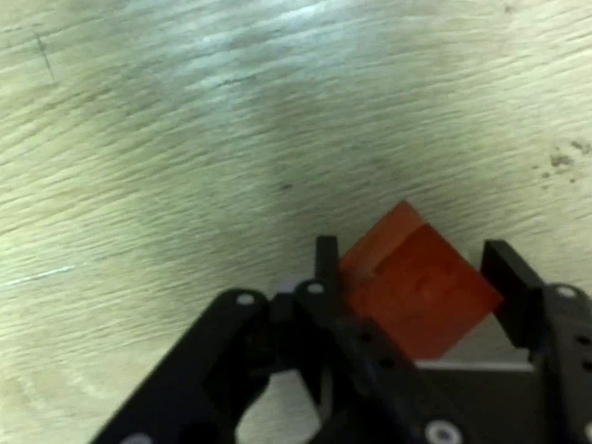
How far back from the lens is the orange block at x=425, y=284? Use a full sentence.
The depth at the orange block at x=425, y=284 is 0.15 m.
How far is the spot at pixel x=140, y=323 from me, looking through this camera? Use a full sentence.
The z-distance from the camera to the spot at pixel x=140, y=323 is 0.20 m.
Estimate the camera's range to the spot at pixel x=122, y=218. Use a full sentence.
The camera sees the spot at pixel x=122, y=218 at a depth of 0.19 m.
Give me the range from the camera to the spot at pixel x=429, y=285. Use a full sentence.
The spot at pixel x=429, y=285 has a depth from the camera of 0.15 m.
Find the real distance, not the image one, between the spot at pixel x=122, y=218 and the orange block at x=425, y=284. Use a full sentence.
A string stretched from the spot at pixel x=122, y=218 to the orange block at x=425, y=284 would measure 0.12 m.
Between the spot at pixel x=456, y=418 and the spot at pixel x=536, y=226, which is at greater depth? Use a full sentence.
Of the spot at pixel x=456, y=418 and the spot at pixel x=536, y=226, the one farther from the camera is the spot at pixel x=536, y=226.
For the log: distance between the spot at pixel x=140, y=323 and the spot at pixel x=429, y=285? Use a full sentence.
The spot at pixel x=140, y=323 and the spot at pixel x=429, y=285 are 0.12 m apart.
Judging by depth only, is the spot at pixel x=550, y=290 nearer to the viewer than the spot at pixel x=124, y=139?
Yep.
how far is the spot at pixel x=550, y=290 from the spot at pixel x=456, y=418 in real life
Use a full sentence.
The estimated distance from the spot at pixel x=550, y=290 to the spot at pixel x=456, y=418 is 0.07 m.
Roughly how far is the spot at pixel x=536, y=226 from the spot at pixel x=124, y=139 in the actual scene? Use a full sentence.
The spot at pixel x=536, y=226 and the spot at pixel x=124, y=139 sit about 0.17 m from each other.
